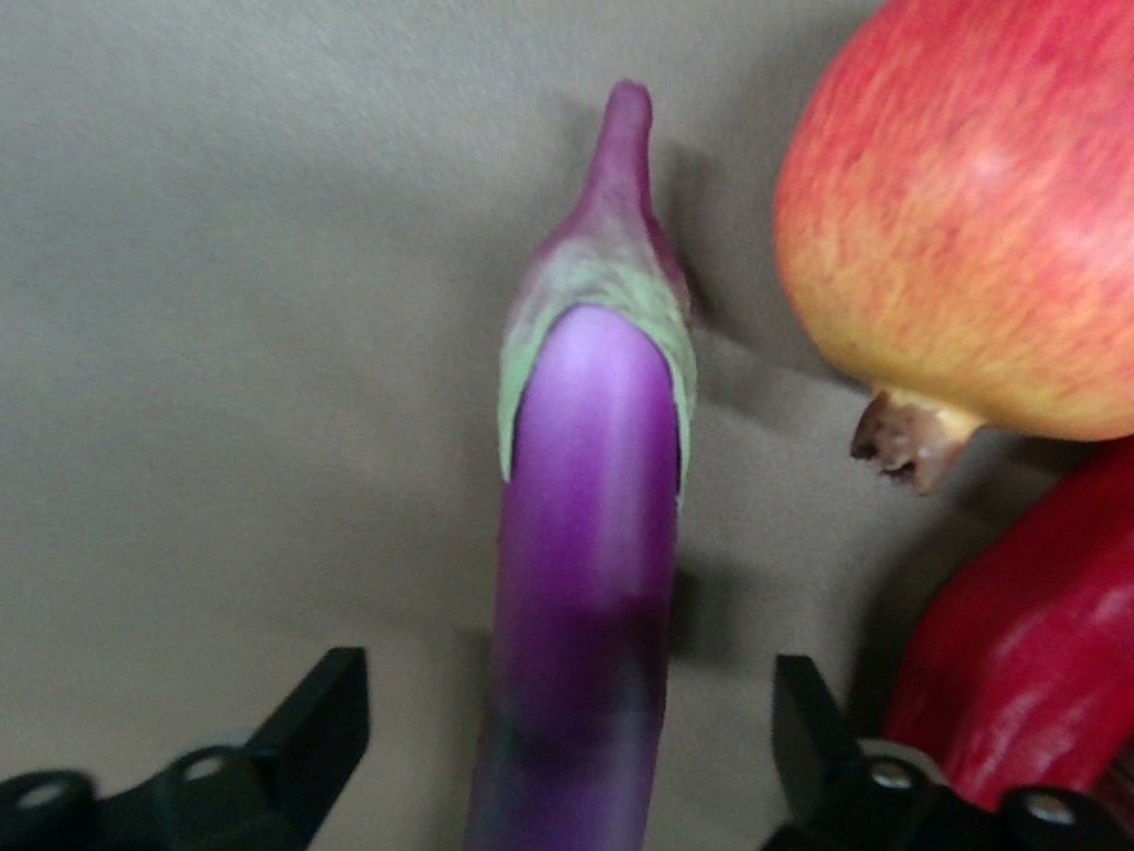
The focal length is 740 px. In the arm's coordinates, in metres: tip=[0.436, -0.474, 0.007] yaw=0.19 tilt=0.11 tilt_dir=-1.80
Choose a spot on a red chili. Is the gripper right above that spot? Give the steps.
Red chili: at (1052, 643)
Where the gripper would land: (571, 701)
Gap right in the image ≈ 0.091 m
Gap up in the image ≈ 0.025 m
Image right, in the arm's axes = (cos(yaw), sin(yaw)) = (cos(0.19), sin(0.19)) = (0.982, 0.189)
Image up, in the arm's axes = (-sin(yaw), cos(yaw)) = (-0.189, 0.982)
Move = gap right * image right + gap up * image up = 0.091 * (0.982, 0.189) + 0.025 * (-0.189, 0.982) = (0.085, 0.042) m
New position = tip + move = (0.436, -0.474) + (0.085, 0.042) = (0.521, -0.432) m
Length of the move = sqrt(0.085^2 + 0.042^2) = 0.095 m
Lined up (within 0.02 m)? 0.095 >= 0.02, so no
